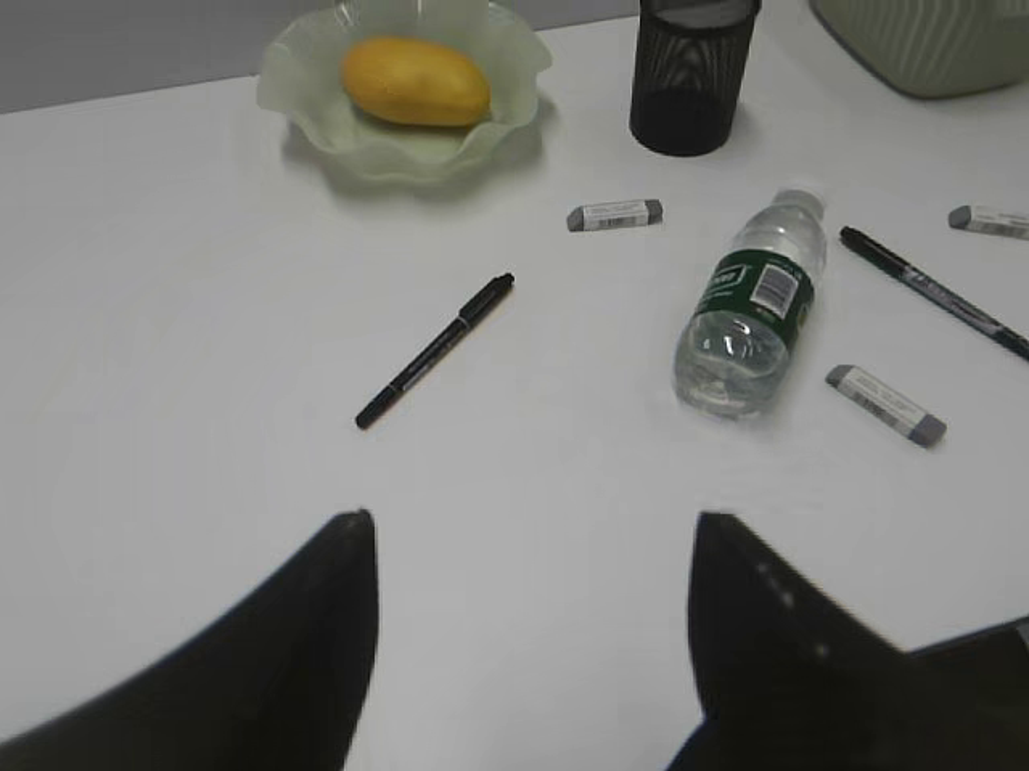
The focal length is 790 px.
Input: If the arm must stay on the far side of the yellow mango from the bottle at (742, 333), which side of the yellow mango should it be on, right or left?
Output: left
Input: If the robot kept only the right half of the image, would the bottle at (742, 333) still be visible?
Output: yes
